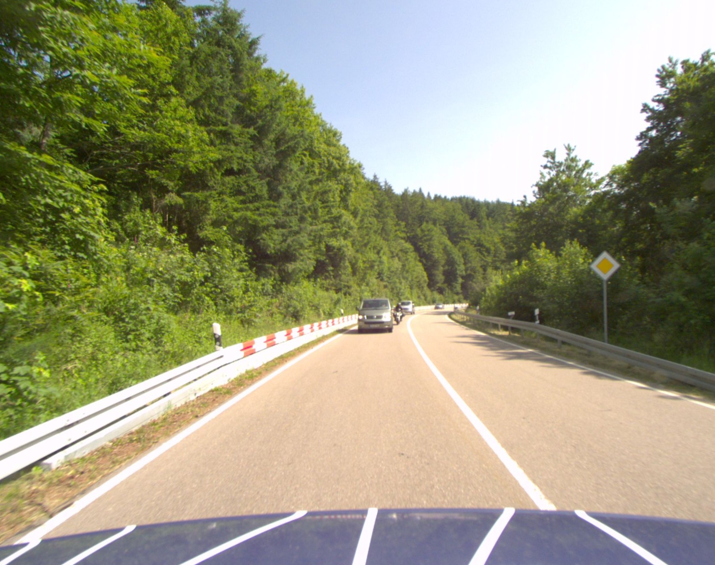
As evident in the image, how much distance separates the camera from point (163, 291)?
469 inches

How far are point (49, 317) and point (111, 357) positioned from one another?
1.68 meters

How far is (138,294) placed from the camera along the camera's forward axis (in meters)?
11.3

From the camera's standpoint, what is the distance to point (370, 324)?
21263 millimetres

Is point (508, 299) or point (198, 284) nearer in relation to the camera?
point (198, 284)

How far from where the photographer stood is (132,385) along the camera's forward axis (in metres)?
6.90

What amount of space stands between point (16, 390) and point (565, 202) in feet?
192

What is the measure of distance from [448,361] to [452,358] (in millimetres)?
699

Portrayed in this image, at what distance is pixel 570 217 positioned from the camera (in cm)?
5089

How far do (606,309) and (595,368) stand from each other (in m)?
10.7

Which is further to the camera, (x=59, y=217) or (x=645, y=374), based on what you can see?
(x=59, y=217)

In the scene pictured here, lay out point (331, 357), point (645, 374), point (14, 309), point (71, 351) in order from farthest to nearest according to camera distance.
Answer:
1. point (331, 357)
2. point (645, 374)
3. point (71, 351)
4. point (14, 309)

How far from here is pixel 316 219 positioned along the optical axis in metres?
30.1

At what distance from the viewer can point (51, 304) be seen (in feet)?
23.5

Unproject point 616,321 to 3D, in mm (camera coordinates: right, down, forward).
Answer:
(10234, 1536, 15410)

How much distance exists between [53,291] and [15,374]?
1.96 meters

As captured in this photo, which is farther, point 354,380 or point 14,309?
point 354,380

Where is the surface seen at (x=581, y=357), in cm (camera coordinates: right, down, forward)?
(647, 217, 1125)

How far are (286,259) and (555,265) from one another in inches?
642

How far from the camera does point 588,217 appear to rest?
46.1m

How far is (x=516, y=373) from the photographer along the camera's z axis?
9.16 metres

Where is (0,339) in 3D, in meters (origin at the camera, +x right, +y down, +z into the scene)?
(-4.79, 0.79, 5.60)

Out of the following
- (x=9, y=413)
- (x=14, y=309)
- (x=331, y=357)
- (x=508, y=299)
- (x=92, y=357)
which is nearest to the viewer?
(x=9, y=413)
